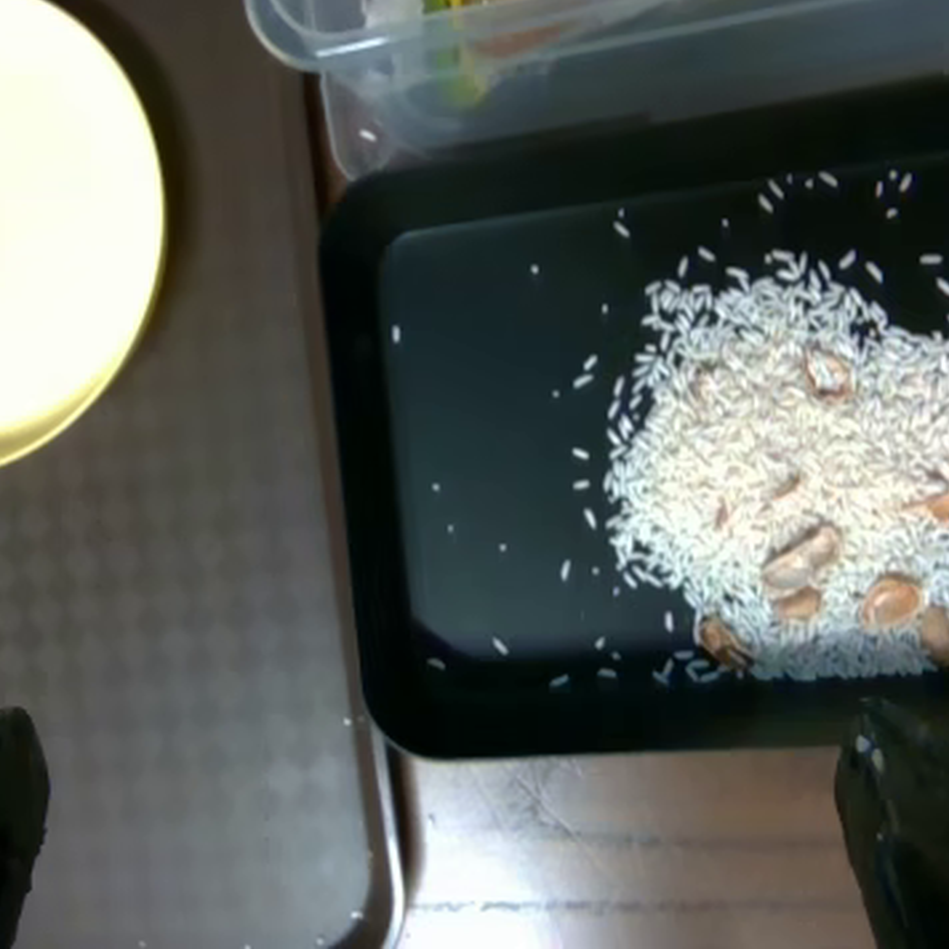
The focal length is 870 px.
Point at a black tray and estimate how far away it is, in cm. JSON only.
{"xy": [459, 238], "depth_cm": 30.3}
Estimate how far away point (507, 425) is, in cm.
30.1
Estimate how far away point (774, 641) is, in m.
0.28
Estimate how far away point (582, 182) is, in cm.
28.5
